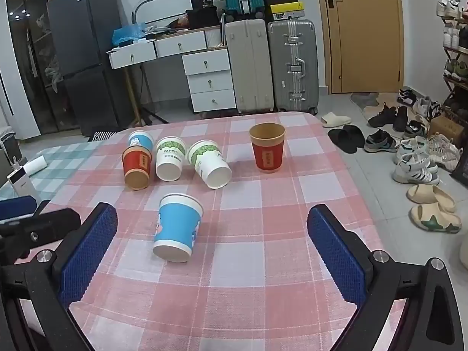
left or right: which way does the blue-white cup @ <181, 213> go to reach the red cup @ <263, 156>?
right
width of the red cup @ <263, 156> more than 100 mm? True or false?
false
In the displayed image, does the blue-white cup @ <181, 213> lie down or up relative to the red cup @ <263, 156>?
down
